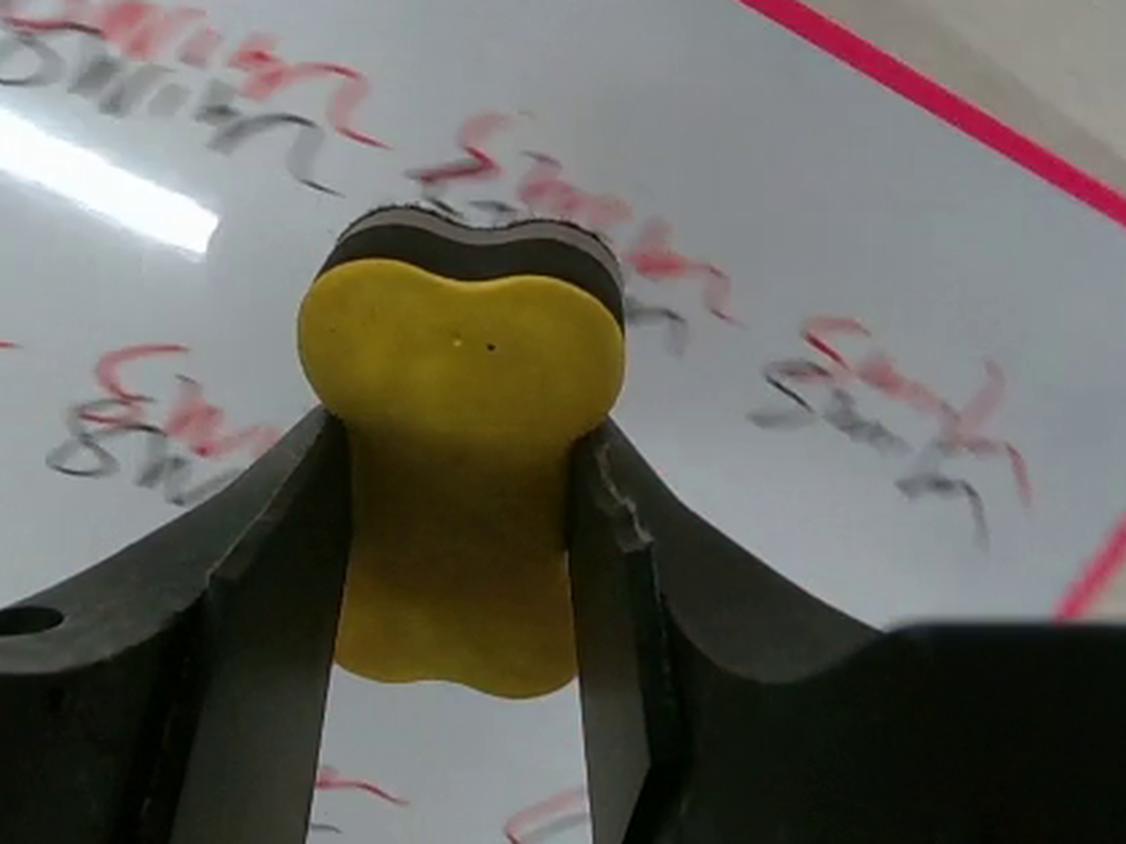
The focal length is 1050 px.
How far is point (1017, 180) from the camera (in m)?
0.255
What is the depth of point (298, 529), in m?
0.110
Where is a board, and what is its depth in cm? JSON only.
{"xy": [856, 164], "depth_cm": 25.7}
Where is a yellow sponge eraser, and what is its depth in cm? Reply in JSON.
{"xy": [454, 379], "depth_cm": 12.8}
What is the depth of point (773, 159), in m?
0.256
